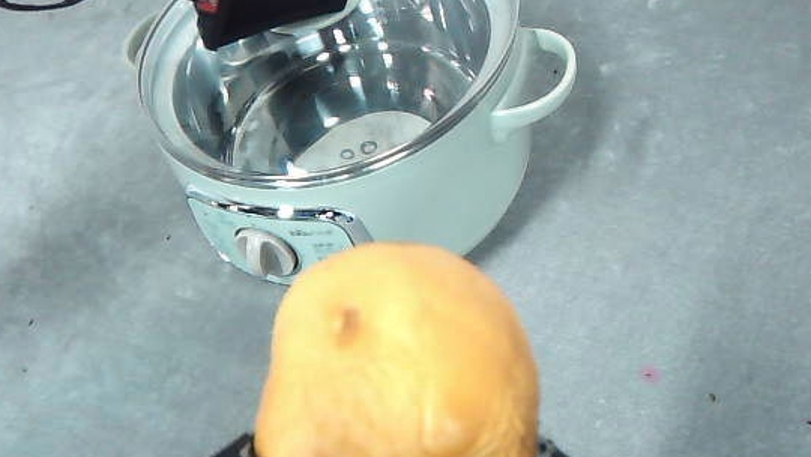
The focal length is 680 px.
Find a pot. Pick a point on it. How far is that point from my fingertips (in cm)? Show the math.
Where the fingertips would meet: pixel (400, 450), depth ≈ 13.4 cm
Pot: pixel (314, 142), depth ≈ 52.3 cm
Ahead = object depth − fingertip depth = 52.3 − 13.4 = 38.9 cm
Right of the fingertips ≈ -6.7 cm
Down from the fingertips ≈ -16.3 cm
Total distance = √(ahead² + right² + down²) = √(38.9² + (-6.7)² + (-16.3)²) = 42.7 cm
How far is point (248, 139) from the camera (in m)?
0.47
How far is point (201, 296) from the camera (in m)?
0.50
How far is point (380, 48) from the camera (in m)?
0.50
